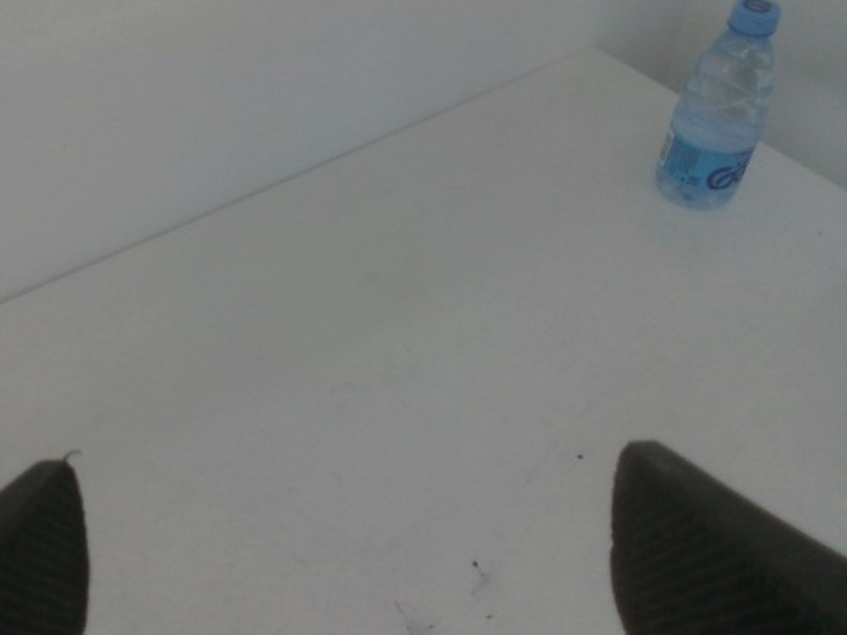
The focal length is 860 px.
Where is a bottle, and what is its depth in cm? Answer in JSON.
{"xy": [719, 111], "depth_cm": 63.9}
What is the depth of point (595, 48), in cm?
87.9
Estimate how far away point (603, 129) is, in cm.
76.8
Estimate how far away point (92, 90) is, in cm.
58.3
